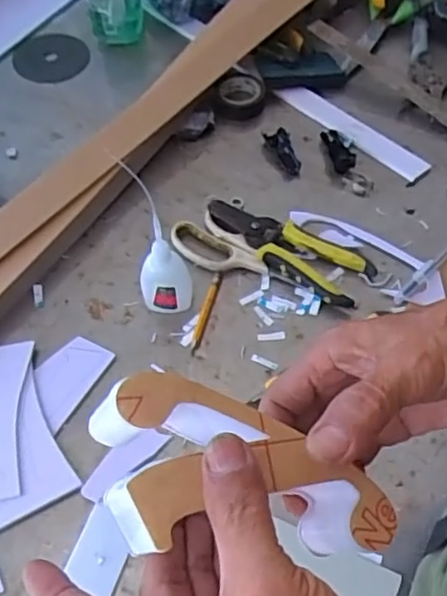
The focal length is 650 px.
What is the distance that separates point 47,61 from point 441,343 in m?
0.673

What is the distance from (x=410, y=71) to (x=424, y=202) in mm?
206

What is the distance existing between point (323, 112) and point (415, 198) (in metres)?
0.154

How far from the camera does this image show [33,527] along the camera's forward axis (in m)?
0.492

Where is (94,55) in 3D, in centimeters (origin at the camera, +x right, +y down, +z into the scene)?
(-15.4, -29.1, 81.6)

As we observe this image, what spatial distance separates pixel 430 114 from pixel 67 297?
0.456 meters

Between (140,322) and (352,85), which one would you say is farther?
(352,85)

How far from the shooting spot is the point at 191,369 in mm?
568

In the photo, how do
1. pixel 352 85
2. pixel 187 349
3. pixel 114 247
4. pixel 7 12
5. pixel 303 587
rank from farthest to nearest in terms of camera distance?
1. pixel 7 12
2. pixel 352 85
3. pixel 114 247
4. pixel 187 349
5. pixel 303 587

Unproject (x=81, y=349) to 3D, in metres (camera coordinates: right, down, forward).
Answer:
(-0.124, 0.045, 0.577)

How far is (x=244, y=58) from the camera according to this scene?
0.785 metres

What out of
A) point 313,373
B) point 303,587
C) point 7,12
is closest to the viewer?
point 303,587

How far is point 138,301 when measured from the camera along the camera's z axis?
60.9 centimetres

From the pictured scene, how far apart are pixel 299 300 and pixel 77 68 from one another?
16.42 inches

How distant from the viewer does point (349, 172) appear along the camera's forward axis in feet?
2.270

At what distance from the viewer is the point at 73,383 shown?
1.830 feet

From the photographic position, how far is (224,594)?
23.0 centimetres

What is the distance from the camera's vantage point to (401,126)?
73.9 centimetres

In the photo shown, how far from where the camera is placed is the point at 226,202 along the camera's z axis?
0.671 metres

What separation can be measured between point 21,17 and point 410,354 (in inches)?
31.86

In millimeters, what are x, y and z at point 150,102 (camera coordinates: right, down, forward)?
(-78, -209, 721)

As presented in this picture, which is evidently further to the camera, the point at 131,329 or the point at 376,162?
the point at 376,162
